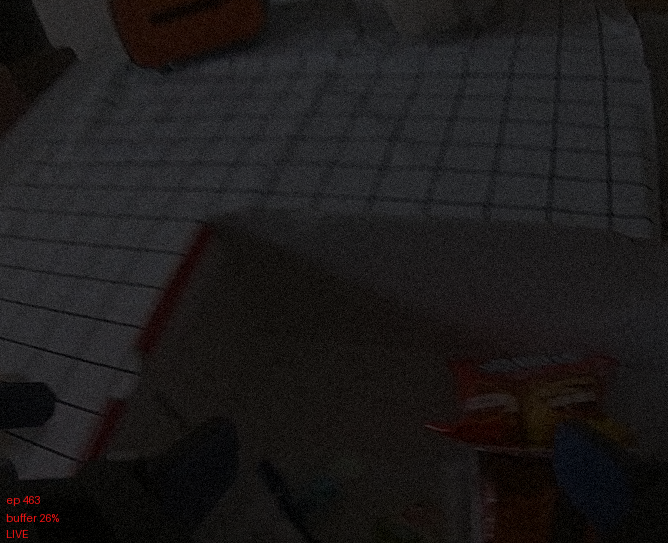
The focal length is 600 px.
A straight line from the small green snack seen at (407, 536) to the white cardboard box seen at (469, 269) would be 148 millimetres long.
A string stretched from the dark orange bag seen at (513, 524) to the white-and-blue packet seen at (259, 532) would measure 139 millimetres.
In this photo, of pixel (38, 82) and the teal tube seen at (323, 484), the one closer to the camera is the teal tube seen at (323, 484).
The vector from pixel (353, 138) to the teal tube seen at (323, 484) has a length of 343 millimetres.
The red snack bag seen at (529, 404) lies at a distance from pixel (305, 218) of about 156 millimetres.
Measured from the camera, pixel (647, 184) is 442 millimetres away.
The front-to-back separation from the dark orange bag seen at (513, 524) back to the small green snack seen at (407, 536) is 47 millimetres.
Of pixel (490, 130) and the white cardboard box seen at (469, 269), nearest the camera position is the white cardboard box seen at (469, 269).
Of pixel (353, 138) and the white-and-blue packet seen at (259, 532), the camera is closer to the white-and-blue packet seen at (259, 532).
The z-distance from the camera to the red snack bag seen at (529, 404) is 270 millimetres.
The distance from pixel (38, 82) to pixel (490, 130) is 805 millimetres.
